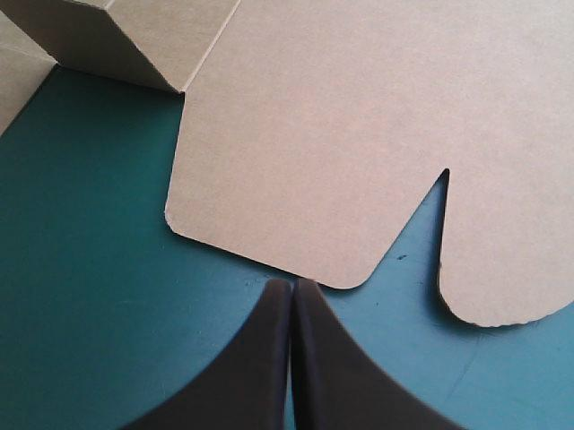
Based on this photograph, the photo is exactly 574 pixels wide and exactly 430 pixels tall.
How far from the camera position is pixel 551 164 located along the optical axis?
0.287 meters

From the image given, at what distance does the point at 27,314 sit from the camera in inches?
9.49

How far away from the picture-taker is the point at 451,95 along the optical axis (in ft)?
1.019

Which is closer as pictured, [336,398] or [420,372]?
[336,398]

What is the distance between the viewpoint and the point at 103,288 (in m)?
0.248

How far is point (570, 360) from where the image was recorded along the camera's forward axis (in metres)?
0.231

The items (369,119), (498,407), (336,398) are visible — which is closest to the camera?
(336,398)

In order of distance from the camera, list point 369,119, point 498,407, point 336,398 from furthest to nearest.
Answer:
point 369,119
point 498,407
point 336,398

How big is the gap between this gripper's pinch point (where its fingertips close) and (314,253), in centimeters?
12.6

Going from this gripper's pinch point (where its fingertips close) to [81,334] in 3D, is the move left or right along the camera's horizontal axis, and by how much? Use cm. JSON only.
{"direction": "left", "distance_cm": 11.0}

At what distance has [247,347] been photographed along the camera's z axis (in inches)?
3.30

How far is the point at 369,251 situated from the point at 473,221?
6.6cm

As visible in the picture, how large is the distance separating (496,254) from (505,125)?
0.316ft

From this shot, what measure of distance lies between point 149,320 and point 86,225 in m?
0.072

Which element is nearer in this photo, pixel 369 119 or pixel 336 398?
pixel 336 398

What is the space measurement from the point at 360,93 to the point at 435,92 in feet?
0.175

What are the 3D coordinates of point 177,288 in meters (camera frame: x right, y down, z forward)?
(-0.061, 0.053, 0.249)

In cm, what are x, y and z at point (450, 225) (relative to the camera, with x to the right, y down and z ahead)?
(9.5, 1.8, 25.8)

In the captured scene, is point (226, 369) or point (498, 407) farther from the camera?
point (498, 407)

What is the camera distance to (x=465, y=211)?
26.4 centimetres

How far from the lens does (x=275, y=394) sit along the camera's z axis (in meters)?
0.069

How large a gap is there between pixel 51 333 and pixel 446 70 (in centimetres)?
30.3

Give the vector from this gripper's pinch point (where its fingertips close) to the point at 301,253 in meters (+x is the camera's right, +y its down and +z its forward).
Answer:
(0.007, 0.001, 0.125)

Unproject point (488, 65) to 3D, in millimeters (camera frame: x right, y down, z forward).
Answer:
(147, -93, 325)

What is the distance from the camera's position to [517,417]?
21.8cm

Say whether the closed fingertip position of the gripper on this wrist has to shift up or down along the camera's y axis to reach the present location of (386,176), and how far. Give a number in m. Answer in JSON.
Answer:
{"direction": "up", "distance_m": 0.043}

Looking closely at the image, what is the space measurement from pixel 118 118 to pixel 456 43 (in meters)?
0.252
